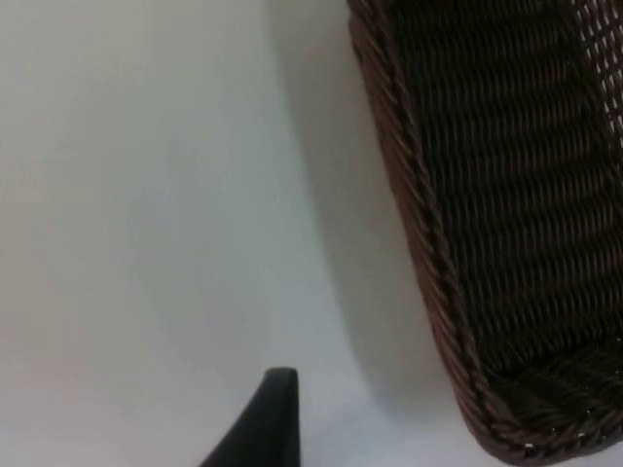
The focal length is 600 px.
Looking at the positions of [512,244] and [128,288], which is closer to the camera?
[128,288]

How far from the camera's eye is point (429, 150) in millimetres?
346

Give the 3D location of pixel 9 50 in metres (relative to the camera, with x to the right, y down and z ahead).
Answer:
(-0.162, -0.103, 0.318)

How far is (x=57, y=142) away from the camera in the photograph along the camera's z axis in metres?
0.313

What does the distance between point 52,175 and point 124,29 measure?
93 millimetres

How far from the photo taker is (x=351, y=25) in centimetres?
34.8

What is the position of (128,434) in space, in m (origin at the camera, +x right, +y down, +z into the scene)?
(-0.090, 0.092, 0.290)

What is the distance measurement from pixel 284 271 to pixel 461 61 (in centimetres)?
16.7

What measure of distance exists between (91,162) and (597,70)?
30.4 cm

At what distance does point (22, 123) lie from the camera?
311 mm

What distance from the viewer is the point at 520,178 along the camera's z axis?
35.7 cm

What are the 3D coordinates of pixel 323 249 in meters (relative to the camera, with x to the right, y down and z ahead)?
(0.005, 0.003, 0.334)

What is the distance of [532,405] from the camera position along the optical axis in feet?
0.961

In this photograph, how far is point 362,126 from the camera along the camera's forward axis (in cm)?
35.6

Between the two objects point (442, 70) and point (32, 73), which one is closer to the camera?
point (32, 73)

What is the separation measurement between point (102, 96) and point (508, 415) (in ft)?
0.857

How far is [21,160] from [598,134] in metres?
0.333

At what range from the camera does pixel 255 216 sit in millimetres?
329

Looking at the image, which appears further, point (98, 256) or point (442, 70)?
point (442, 70)

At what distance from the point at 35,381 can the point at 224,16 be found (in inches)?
8.81

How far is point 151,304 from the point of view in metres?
0.306
